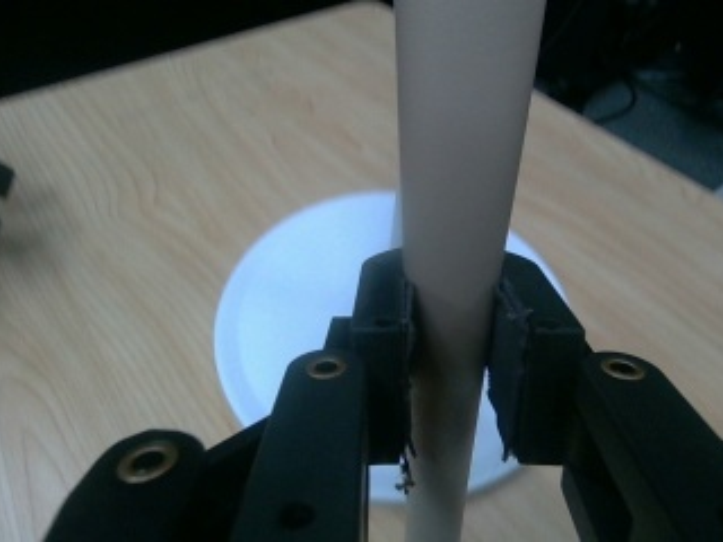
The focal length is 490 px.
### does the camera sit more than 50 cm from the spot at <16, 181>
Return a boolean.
false

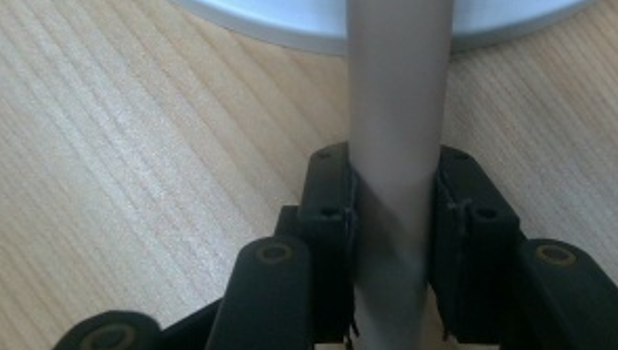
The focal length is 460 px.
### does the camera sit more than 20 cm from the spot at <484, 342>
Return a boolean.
false

